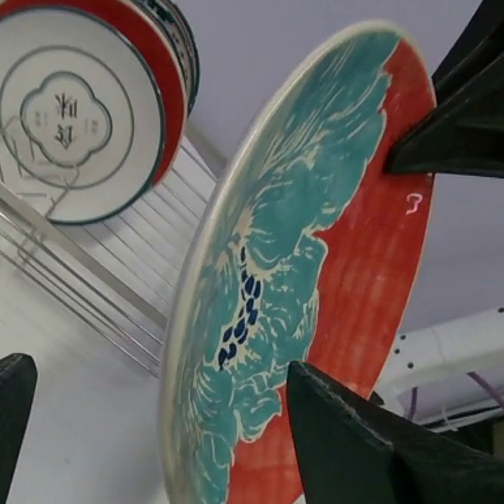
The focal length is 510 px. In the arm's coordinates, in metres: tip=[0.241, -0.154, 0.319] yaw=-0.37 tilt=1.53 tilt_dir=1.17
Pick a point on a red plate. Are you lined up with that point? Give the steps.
Red plate: at (123, 20)
Going straight down, the gripper lands at: (156, 369)
Offset right in the image ≈ 0.010 m (measured parallel to the ground, though from here the point appears left of the landing spot)
Offset up in the image ≈ 0.388 m
Image right, in the arm's axes = (cos(yaw), sin(yaw)) = (cos(-0.37), sin(-0.37)) = (0.932, -0.362)
Image up, in the arm's axes = (-sin(yaw), cos(yaw)) = (0.362, 0.932)
Move = offset right × image right + offset up × image up = 0.010 × (0.932, -0.362) + 0.388 × (0.362, 0.932) = (0.150, 0.358) m
Goal = tip + move = (0.241, -0.154) + (0.150, 0.358) = (0.391, 0.204) m
Distance to move = √(0.150² + 0.358²) = 0.388 m
Lined up (within 0.02 m)? 0.388 ≥ 0.02, so no
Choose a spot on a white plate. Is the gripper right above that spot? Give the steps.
White plate: at (51, 78)
Going straight down, the gripper lands at: (156, 369)
Offset right in the image ≈ -0.013 m
Offset up in the image ≈ 0.380 m
Image right, in the arm's axes = (cos(yaw), sin(yaw)) = (cos(-0.37), sin(-0.37)) = (0.932, -0.362)
Image up, in the arm's axes = (-sin(yaw), cos(yaw)) = (0.362, 0.932)
Move = offset right × image right + offset up × image up = -0.013 × (0.932, -0.362) + 0.380 × (0.362, 0.932) = (0.125, 0.359) m
Goal = tip + move = (0.241, -0.154) + (0.125, 0.359) = (0.366, 0.205) m
Distance to move = √(0.125² + 0.359²) = 0.380 m
Lined up (within 0.02 m)? 0.380 ≥ 0.02, so no
